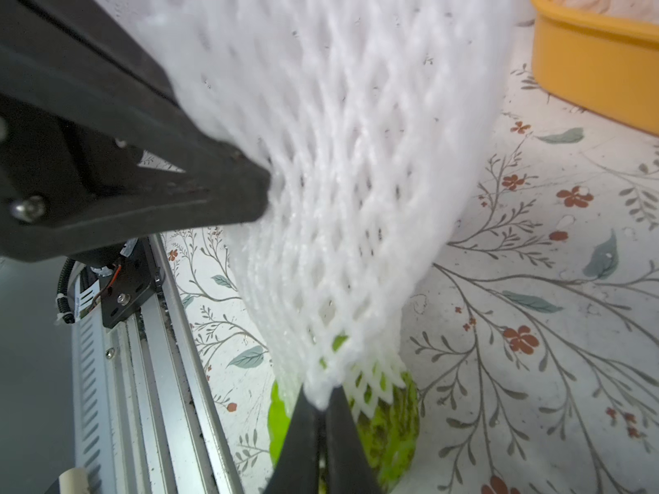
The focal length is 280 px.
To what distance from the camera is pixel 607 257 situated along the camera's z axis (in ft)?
0.535

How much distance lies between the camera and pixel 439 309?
18.4 cm

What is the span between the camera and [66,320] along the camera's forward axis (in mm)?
338

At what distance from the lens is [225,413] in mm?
207

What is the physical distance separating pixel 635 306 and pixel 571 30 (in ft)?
0.517

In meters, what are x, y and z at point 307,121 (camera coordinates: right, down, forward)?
(-0.005, -0.026, 0.061)

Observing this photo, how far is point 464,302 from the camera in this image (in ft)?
0.591

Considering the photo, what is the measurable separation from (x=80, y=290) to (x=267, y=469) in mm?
352

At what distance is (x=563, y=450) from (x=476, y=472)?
41mm

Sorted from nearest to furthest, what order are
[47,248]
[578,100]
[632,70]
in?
1. [47,248]
2. [632,70]
3. [578,100]

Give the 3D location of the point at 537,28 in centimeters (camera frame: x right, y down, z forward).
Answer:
(14.6, -14.4, 19.5)

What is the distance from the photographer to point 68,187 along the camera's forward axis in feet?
0.244

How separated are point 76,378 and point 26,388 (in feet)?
0.291

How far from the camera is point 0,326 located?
392 mm

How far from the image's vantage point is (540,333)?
0.159 meters

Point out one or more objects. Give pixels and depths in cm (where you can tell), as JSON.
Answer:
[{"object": "metal rail", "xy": [153, 343], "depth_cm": 26.6}, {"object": "foam net", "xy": [337, 172]}, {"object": "custard apple", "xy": [393, 424]}]

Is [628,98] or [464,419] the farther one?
[628,98]
